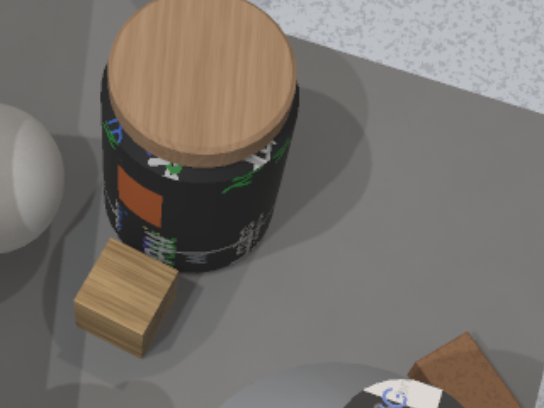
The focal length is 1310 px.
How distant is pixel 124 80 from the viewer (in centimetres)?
49.6

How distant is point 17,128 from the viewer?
54.8 cm

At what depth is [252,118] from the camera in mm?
495

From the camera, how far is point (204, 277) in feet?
1.950

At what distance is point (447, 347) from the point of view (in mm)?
570

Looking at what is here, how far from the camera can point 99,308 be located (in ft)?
1.798

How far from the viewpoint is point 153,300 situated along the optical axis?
55.2 cm
